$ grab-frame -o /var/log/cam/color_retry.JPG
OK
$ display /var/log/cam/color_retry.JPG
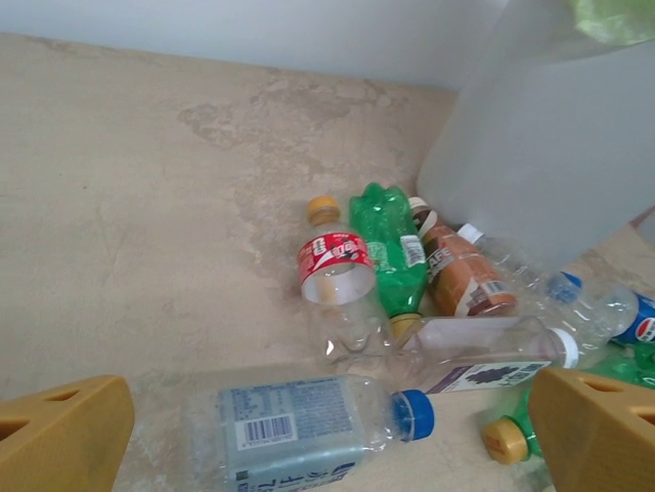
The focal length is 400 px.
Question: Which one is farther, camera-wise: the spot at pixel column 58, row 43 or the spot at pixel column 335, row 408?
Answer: the spot at pixel column 58, row 43

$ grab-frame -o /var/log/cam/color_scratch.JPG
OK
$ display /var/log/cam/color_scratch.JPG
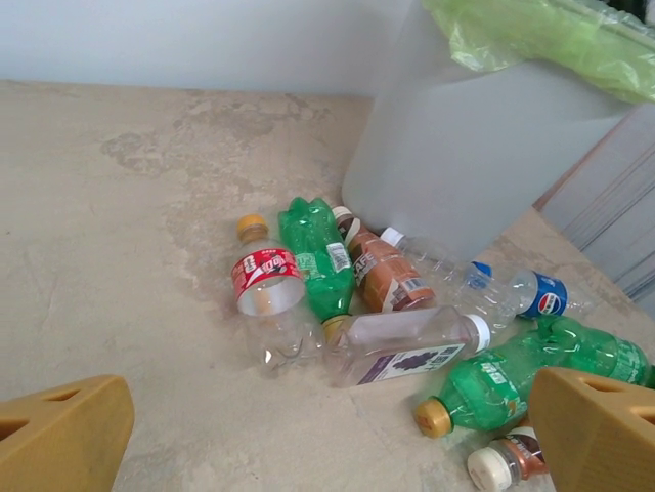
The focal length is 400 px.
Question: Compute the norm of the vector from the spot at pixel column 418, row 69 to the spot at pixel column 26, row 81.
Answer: ~19.0 in

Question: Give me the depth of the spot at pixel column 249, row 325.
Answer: ~13.9 in

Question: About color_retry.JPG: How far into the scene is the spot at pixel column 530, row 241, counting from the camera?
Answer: ~16.3 in

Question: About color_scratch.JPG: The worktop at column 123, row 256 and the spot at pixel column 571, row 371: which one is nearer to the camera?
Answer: the spot at pixel column 571, row 371

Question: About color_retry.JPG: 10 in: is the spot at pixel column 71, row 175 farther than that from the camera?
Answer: yep

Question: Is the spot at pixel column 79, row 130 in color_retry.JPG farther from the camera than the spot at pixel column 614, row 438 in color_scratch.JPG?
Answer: yep

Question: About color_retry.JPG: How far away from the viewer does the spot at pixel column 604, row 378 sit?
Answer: ~3.2 in

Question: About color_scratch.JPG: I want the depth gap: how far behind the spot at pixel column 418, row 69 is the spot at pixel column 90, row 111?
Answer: ~5.3 in

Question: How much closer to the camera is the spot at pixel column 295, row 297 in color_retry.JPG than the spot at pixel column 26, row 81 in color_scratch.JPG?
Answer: 6.1 in

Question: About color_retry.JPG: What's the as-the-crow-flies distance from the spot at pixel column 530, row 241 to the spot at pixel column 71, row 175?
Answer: ~17.8 in

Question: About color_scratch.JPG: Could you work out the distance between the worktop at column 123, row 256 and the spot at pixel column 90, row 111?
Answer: ~9.6 in

